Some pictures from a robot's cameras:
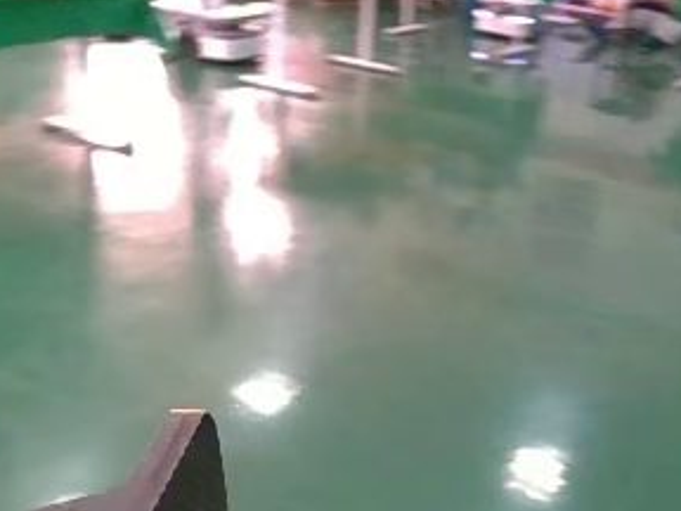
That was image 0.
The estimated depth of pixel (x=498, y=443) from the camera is 8 ft.
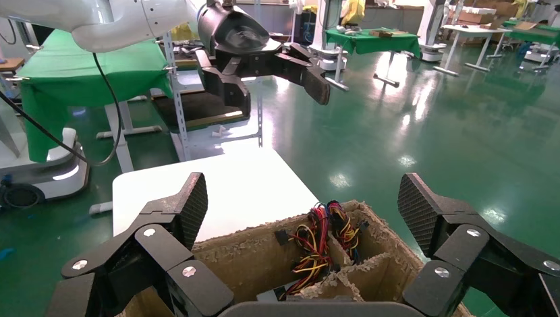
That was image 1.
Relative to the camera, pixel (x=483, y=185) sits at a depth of 7 ft.
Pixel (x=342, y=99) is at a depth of 12 ft.
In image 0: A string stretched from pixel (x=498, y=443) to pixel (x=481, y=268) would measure 4 ft.
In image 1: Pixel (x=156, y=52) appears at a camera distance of 5 ft.
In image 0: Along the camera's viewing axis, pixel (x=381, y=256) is 12 ft out.
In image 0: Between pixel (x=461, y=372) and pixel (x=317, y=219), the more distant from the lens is pixel (x=317, y=219).
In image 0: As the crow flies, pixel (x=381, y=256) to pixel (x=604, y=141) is 7 ft.
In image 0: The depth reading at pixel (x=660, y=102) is 20 ft.
